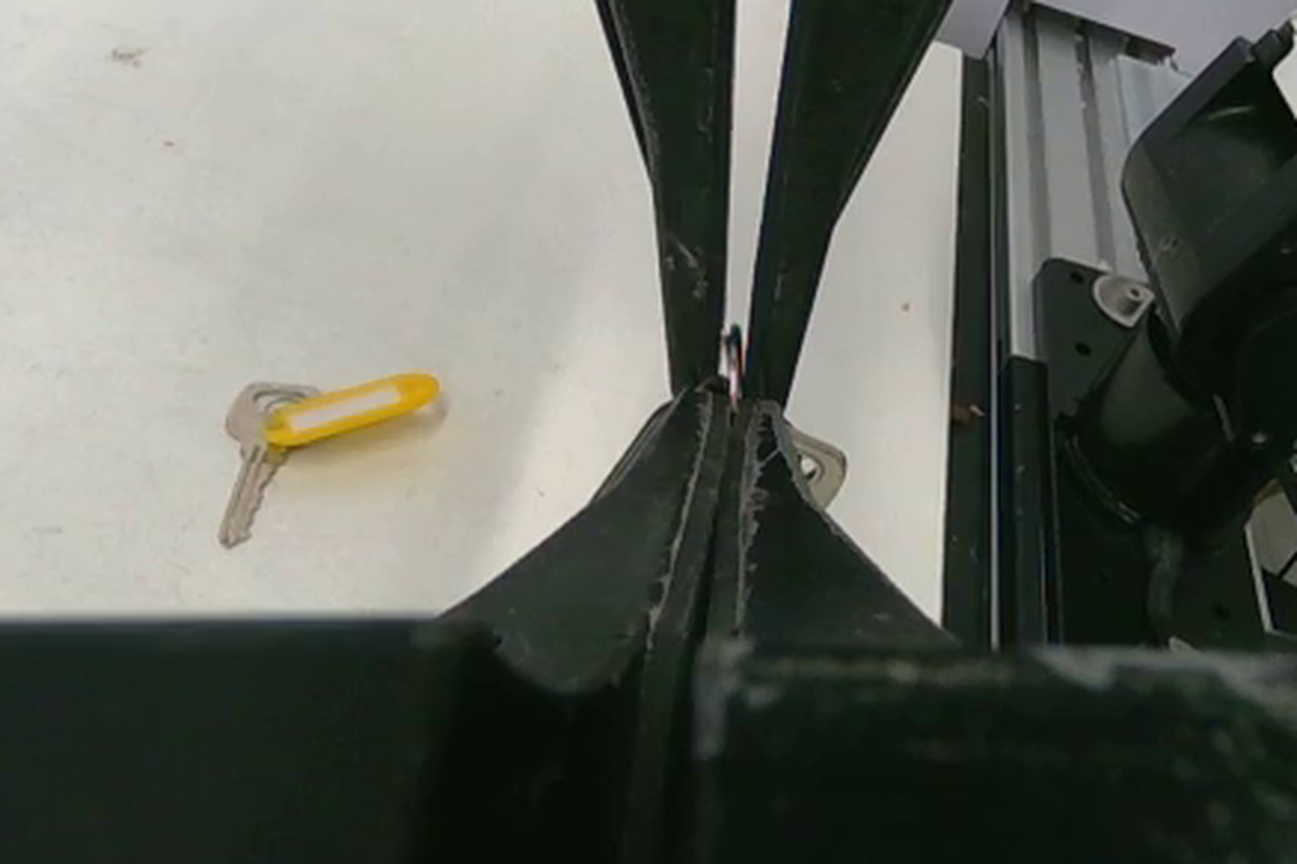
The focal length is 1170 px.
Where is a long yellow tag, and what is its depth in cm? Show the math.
Pixel: (384, 399)
Opposite edges: (269, 432), (437, 384)
Size in the image = sqrt((437 - 269)^2 + (432 - 384)^2) = 175 px
Actual size: about 4.6 cm
Distance from the camera = focal length * actual size / size in the image = 1170 * 4.6 / 175 = 30.8 cm
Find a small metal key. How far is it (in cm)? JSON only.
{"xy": [259, 399], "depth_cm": 33.5}
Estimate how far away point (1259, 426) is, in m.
0.32
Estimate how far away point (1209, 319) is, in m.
0.30
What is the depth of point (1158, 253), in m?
0.32
